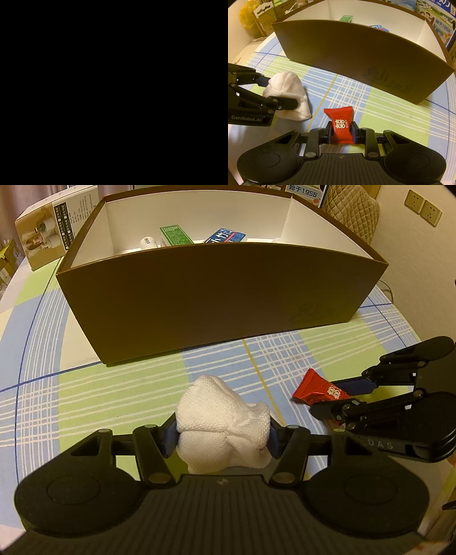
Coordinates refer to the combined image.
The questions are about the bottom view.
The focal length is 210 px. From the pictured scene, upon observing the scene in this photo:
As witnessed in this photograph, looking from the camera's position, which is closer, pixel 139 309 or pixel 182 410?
pixel 182 410

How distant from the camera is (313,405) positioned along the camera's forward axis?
0.19m

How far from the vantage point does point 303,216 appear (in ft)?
0.97

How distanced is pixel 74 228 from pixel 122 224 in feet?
0.42

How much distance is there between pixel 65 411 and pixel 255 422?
7.33 inches

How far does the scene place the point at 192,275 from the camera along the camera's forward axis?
0.14 m

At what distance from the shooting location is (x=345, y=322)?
0.910 feet

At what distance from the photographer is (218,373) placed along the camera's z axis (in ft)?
0.70

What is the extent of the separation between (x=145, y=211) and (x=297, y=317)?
0.947ft

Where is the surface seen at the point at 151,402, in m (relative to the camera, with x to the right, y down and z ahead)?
(-0.067, 0.034, 0.189)

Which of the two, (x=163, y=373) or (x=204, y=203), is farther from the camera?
(x=204, y=203)

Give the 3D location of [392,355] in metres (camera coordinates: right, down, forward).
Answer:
(0.165, -0.010, 0.159)

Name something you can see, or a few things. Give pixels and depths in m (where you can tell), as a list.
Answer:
- small white bottle [148,242]: 0.288 m
- big brown box [216,298]: 0.172 m
- printed cardboard box [51,224]
- green carton [175,235]: 0.247 m
- blue carton [224,236]: 0.303 m
- crumpled white cloth [222,424]: 0.124 m

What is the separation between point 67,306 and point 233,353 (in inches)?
9.72

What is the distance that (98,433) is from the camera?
8.3cm

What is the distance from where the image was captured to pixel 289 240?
1.185ft

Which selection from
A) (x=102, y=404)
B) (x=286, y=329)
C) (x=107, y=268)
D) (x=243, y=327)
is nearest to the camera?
(x=107, y=268)

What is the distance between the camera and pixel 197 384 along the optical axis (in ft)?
0.46
